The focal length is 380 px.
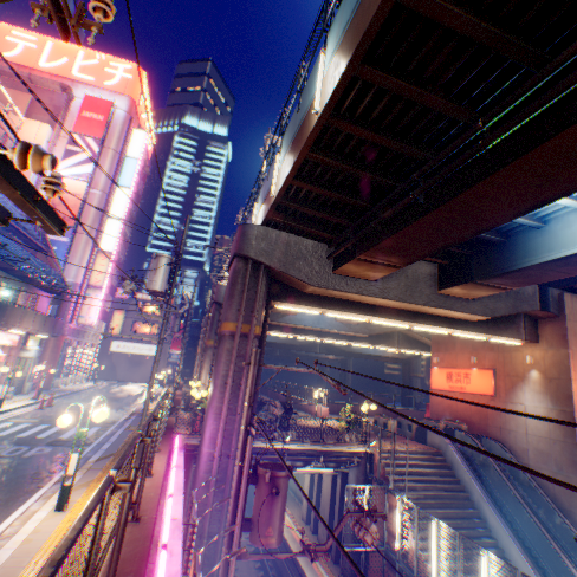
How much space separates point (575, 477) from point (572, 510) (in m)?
1.48

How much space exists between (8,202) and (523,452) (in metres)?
33.9

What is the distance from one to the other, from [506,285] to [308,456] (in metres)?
12.7

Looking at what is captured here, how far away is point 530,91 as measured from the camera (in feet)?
20.9

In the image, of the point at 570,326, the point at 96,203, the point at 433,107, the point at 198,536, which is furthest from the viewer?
the point at 96,203

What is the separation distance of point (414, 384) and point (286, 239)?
47381 millimetres

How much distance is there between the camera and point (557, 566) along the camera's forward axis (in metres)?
15.7

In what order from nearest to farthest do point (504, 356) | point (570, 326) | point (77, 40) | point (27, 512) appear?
point (77, 40)
point (27, 512)
point (570, 326)
point (504, 356)

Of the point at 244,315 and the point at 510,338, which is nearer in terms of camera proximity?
the point at 244,315

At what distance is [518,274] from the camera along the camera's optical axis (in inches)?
543

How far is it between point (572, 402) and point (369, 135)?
1792 centimetres

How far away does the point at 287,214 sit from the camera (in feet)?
50.9

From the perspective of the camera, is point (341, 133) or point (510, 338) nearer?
point (341, 133)

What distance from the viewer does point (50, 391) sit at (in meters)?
32.8

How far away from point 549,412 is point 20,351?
32151mm

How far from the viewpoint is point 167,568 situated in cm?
671

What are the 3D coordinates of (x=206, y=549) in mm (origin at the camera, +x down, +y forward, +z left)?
(9006, 14421, 2755)

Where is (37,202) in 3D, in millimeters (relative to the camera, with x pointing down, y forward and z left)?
(-451, 2039, 1276)

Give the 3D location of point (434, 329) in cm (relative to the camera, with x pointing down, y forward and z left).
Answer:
(212, 1978, -785)

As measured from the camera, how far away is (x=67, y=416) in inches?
378

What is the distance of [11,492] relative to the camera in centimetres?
1089

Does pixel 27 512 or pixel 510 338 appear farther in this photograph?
pixel 510 338

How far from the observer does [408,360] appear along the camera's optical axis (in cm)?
5787
